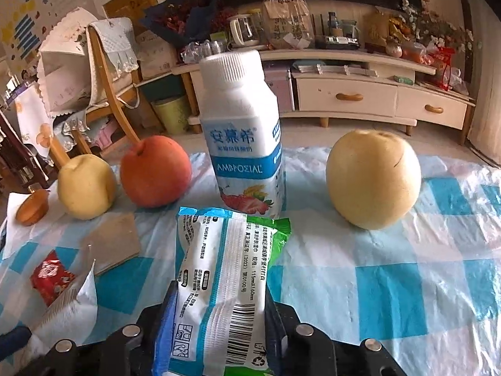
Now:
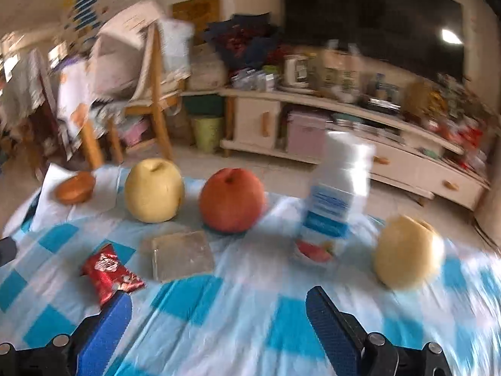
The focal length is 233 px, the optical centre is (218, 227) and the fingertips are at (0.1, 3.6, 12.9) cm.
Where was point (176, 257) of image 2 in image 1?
[105, 247]
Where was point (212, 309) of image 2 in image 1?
[142, 293]
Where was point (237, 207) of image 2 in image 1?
[155, 178]
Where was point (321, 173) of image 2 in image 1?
[208, 106]
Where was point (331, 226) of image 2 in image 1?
[246, 165]
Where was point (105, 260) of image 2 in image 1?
[47, 266]
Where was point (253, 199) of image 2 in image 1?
[169, 165]
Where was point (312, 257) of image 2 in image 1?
[243, 211]
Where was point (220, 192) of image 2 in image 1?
[135, 167]
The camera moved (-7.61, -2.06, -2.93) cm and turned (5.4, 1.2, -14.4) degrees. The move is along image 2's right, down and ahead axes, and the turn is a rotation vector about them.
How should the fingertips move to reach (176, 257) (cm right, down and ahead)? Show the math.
Match in image 1: (105, 247)
Lens distortion: too large to triangulate
Depth ~ 25.3 cm
Right of the camera = (x - centre x) * depth / focal length = (176 - 218) * 25.3 / 233 = -4.6 cm
Down from the camera = (y - centre y) * depth / focal length = (257 - 227) * 25.3 / 233 = 3.3 cm
Offset = (right, down, depth) - fingertips = (-4.6, 3.3, 25.3) - (0.1, 3.6, 12.9) = (-4.7, -0.3, 12.4) cm
Would the fingertips close on that exact spot? no
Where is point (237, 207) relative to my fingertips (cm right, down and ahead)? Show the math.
Match in image 1: (155, 178)
Lens distortion: small
Without the rotation = (155, 178) rotated by (-5.4, -1.2, 14.4) degrees = (162, 186)
Disparity in x = 162 - 237 = -75 px
Pixels from centre = 162 - 218 = -56 px
Depth = (focal length * move right - pixels from centre * move ahead) / disparity = (233 * (-7.61) - (-56) * (-2.93)) / (-75) = (-1773.13 - 164.08) / (-75) = -1937.21 / (-75) = 25.8 cm
Right of the camera = (x - centre x) * depth / focal length = (237 - 218) * 25.8 / 233 = 2.1 cm
Down from the camera = (y - centre y) * depth / focal length = (207 - 227) * 25.8 / 233 = -2.2 cm
Offset = (right, down, depth) - fingertips = (2.1, -2.2, 25.8) - (0.1, 3.6, 12.9) = (2.0, -5.8, 12.9) cm
Would the fingertips close on that exact spot? no
